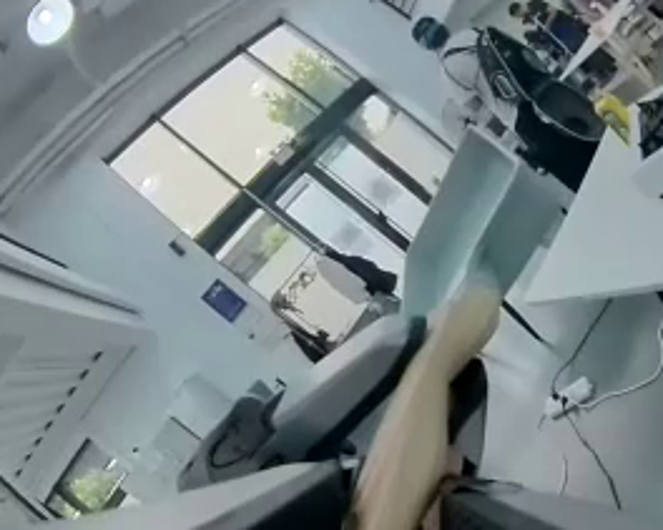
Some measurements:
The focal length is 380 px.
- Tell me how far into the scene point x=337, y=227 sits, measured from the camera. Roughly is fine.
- 4.8 metres
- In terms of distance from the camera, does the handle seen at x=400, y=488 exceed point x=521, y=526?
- yep
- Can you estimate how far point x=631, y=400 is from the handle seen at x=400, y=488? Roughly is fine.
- 1.5 metres
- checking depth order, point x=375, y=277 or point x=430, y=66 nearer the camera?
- point x=375, y=277
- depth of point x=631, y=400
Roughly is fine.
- 1.1 metres
